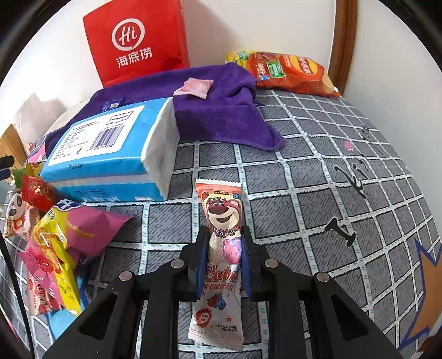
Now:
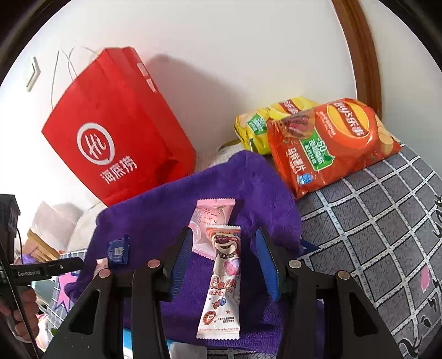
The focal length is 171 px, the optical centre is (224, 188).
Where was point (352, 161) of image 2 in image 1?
[298, 82]
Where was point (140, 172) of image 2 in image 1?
[150, 62]
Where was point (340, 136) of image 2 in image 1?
[293, 68]
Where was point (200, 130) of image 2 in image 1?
[199, 54]
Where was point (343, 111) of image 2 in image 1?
[301, 60]
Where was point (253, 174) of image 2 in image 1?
[233, 69]
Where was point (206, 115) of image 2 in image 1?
[208, 45]
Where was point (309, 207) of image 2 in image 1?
[264, 93]
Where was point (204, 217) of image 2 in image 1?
[196, 83]
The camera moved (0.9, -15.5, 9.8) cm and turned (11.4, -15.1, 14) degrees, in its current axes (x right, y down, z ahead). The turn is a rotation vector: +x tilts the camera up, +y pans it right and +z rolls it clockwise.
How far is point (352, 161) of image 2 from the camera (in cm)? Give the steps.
In image 1: (298, 82)
Lens distortion: too large to triangulate
Estimated depth ≈ 15.8 cm
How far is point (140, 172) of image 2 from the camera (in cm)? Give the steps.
In image 1: (150, 62)
Lens distortion: too large to triangulate
Estimated depth ≈ 26.7 cm
